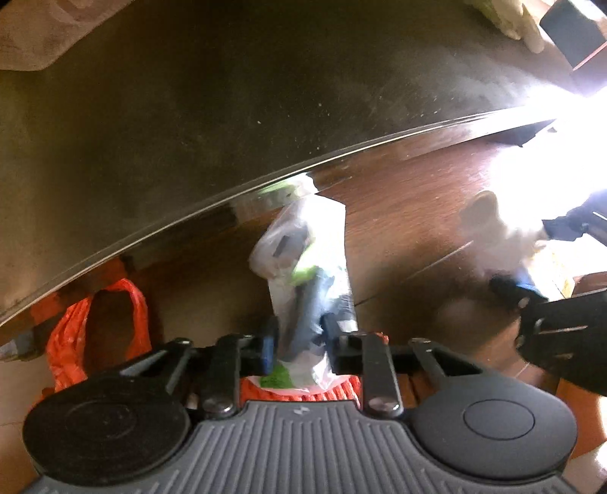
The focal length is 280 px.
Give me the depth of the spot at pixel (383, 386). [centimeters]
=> roughly 6.7 cm
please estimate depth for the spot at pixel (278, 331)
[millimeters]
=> roughly 127 mm
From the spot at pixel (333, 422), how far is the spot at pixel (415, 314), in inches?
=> roughly 6.5 in
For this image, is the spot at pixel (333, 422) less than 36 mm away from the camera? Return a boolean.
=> false
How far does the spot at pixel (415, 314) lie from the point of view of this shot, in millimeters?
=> roughly 197 mm
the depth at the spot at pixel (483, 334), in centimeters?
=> roughly 19.9 cm
